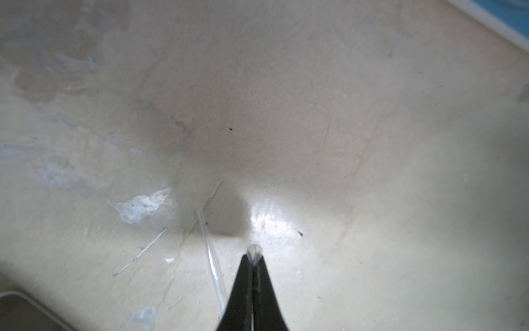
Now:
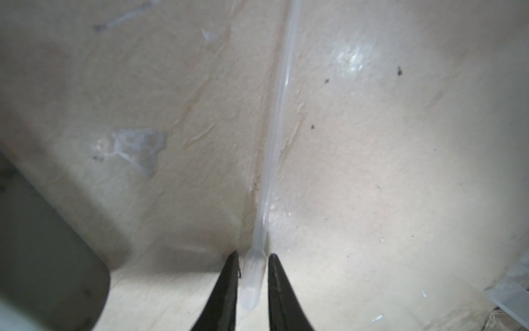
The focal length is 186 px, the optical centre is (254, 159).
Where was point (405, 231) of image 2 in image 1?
[364, 319]
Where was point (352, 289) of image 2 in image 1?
out of view
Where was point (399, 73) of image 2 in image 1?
[301, 234]
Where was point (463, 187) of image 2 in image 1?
[409, 277]
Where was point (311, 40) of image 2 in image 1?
[229, 241]
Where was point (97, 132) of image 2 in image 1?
[120, 315]
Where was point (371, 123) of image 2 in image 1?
[293, 265]
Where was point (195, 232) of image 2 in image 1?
out of view
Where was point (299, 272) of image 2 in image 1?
out of view
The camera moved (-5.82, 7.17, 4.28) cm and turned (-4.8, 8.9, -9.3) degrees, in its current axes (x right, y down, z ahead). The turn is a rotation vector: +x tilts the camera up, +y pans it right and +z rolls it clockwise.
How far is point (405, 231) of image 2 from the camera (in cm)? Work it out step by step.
Same point in image 1: (364, 319)
Lens distortion: small, but non-square pixels can throw off triangulation
Depth by eye ≈ 12.5 cm
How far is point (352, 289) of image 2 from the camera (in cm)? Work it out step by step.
Same point in image 1: out of view, so can't triangulate
Depth by eye ≈ 13.6 cm
